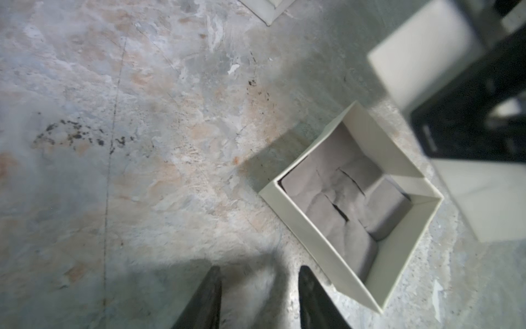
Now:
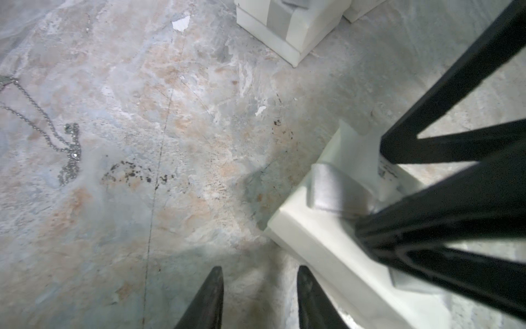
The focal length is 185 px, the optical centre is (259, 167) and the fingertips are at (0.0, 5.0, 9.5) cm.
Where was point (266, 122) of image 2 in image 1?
[240, 81]
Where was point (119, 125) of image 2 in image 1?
[55, 77]
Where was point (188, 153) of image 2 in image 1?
[150, 112]
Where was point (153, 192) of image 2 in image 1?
[108, 156]
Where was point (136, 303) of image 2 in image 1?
[93, 284]
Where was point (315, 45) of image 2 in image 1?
[289, 5]
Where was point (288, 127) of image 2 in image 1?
[264, 88]
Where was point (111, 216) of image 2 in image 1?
[52, 186]
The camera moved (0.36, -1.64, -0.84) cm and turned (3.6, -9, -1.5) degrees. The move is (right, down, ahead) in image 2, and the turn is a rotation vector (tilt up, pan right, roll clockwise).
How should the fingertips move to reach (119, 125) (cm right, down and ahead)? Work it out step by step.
Same point in image 1: (55, 77)
Lens distortion: small
Without the rotation = (55, 77) rotated by (-3.6, 9, 1.5) degrees = (116, 98)
Disparity in y = 98 - 125 = -27 px
Pixels from centre = 98 - 167 = -69 px
Depth = (focal length * move down - pixels from centre * move ahead) / disparity = (185 * (-1.64) - (-69) * (-0.84)) / (-27) = (-303.4 - 57.96) / (-27) = -361.36 / (-27) = 13.4 cm
Right of the camera ≈ -10.2 cm
Down from the camera ≈ -2.9 cm
Offset = (right, down, depth) - fingertips = (-10.2, -2.9, 13.4) - (0.0, 5.0, 9.5) = (-10.2, -7.9, 3.9) cm
Would the fingertips close on that exact spot? no
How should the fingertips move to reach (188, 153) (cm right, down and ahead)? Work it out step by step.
Same point in image 1: (150, 112)
Lens distortion: small
Without the rotation = (150, 112) rotated by (-3.6, 9, 1.5) degrees = (189, 126)
Disparity in y = 126 - 153 = -27 px
Pixels from centre = 126 - 167 = -41 px
Depth = (focal length * move down - pixels from centre * move ahead) / disparity = (185 * (-1.64) - (-41) * (-0.84)) / (-27) = (-303.4 - 34.44) / (-27) = -337.84 / (-27) = 12.5 cm
Right of the camera = (x - centre x) * depth / focal length = (188 - 259) * 12.5 / 185 = -4.8 cm
Down from the camera = (y - centre y) * depth / focal length = (153 - 167) * 12.5 / 185 = -0.9 cm
Offset = (right, down, depth) - fingertips = (-4.8, -0.9, 12.5) - (0.0, 5.0, 9.5) = (-4.8, -5.9, 3.0) cm
Would the fingertips close on that exact spot? no
